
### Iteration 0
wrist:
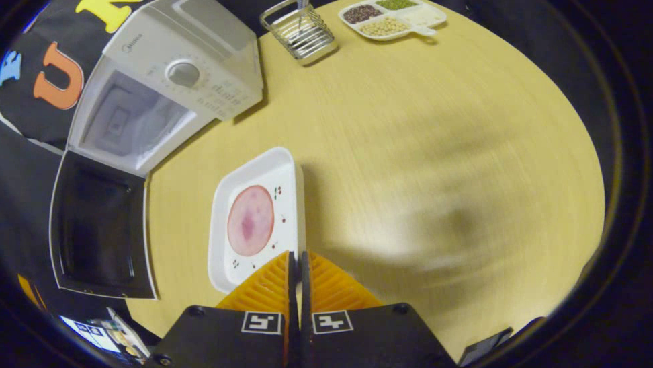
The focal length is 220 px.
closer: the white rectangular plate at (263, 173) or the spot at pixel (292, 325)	the spot at pixel (292, 325)
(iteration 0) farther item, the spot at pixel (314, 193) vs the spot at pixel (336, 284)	the spot at pixel (314, 193)

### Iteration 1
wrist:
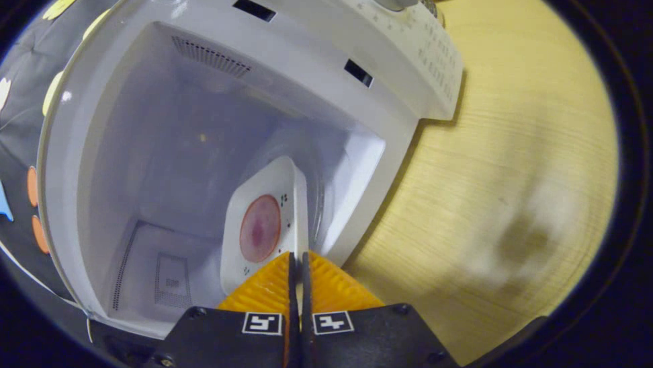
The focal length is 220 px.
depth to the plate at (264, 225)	19.9 cm
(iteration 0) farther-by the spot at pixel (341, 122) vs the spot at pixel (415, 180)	4.9 cm
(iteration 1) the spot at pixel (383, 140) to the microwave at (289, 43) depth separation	6.6 cm
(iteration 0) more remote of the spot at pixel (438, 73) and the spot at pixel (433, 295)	the spot at pixel (438, 73)
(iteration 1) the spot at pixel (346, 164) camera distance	17.8 cm
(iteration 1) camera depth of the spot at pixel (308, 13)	7.6 cm
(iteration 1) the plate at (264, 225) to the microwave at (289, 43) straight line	17.5 cm
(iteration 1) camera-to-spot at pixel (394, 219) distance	18.0 cm
